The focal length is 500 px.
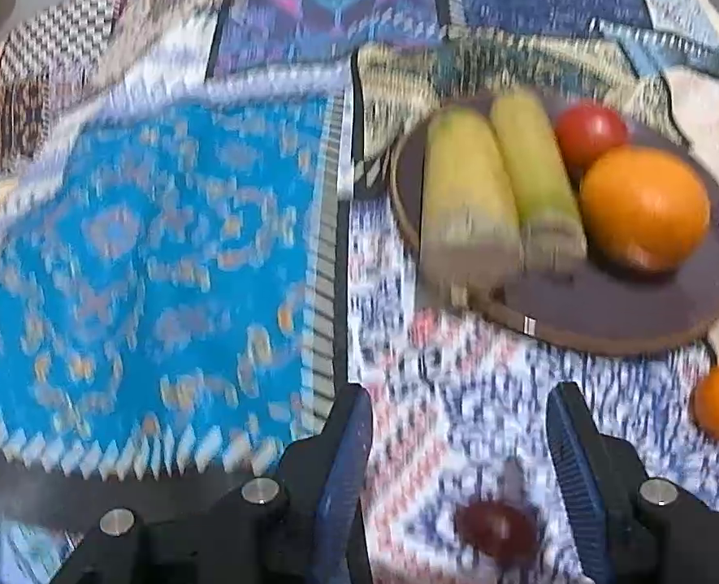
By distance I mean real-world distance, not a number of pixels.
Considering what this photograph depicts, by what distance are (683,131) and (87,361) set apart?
387mm

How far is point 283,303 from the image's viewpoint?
8.72 inches

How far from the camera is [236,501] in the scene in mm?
81

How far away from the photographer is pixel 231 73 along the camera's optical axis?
361mm

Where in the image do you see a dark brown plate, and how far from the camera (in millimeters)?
(631, 306), 200 millimeters

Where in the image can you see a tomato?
[589,131]

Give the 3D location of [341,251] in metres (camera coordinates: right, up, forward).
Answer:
(-0.009, 0.019, 0.240)

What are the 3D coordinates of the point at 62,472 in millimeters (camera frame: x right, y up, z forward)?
(-129, -75, 174)

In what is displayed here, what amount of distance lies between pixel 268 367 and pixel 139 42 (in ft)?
1.44

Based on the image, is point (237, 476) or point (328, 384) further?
point (328, 384)

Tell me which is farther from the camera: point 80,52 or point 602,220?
point 80,52

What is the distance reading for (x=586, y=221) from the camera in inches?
8.04

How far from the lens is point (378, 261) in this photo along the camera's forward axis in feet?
0.76

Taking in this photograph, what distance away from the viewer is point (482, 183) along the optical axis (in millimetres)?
191

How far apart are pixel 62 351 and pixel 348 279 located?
0.476 feet

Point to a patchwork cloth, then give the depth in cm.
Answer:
(134, 248), 23.9 cm

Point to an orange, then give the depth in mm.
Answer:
(643,205), 185 mm

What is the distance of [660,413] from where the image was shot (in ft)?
0.57

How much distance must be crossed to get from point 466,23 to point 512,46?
0.166ft

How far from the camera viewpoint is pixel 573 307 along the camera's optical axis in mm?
199

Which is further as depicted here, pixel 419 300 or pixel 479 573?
pixel 419 300
